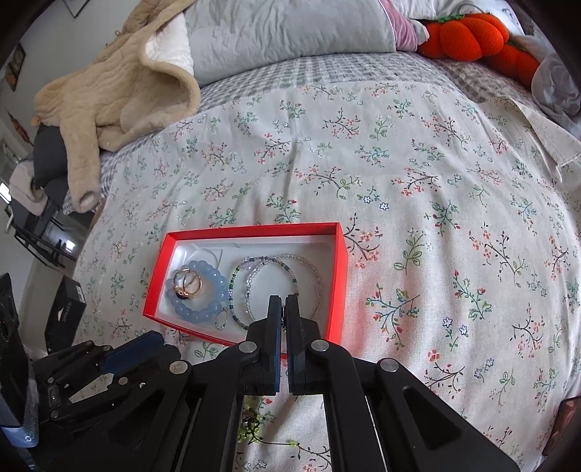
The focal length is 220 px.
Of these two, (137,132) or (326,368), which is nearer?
(326,368)

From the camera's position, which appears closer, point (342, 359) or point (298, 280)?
point (342, 359)

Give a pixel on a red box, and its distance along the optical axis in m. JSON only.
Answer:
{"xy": [335, 290], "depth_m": 0.132}

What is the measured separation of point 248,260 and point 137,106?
807 millimetres

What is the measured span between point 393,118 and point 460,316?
0.904 feet

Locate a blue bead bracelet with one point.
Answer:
[189, 310]

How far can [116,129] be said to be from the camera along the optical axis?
0.633 m

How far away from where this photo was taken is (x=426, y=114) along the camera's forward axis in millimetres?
239

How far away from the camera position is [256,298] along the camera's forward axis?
17.0 cm

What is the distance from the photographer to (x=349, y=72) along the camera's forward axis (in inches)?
12.76

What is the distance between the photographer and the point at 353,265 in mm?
192

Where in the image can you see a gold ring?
(187, 285)

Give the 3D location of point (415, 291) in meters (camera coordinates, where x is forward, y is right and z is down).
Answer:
(0.161, 0.110, 0.038)

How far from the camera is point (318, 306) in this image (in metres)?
0.147

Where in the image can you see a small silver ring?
[221, 320]

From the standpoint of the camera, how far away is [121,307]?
0.858ft

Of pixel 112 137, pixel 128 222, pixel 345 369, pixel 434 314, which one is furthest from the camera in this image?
pixel 112 137

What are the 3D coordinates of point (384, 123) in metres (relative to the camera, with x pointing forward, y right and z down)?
(0.265, 0.146, -0.178)

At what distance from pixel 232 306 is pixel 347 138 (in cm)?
26.8

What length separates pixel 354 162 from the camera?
10.16 inches

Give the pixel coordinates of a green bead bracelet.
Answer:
(254, 427)

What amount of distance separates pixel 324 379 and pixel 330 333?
0.057 metres

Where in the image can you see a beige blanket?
(120,90)
